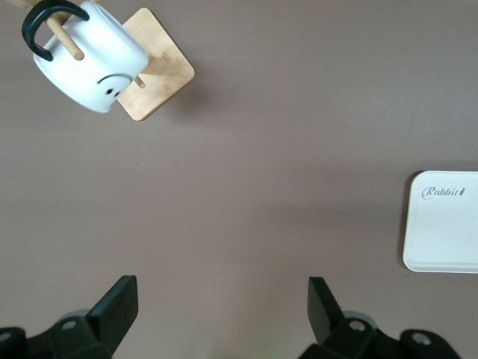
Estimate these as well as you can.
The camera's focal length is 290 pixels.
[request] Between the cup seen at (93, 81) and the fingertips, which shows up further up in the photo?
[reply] the cup seen at (93, 81)
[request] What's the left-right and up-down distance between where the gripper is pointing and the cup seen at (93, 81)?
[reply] 14.7 cm left and 15.6 cm up
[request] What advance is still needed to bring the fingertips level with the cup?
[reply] 15.6 cm
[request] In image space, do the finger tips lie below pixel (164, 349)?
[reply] no
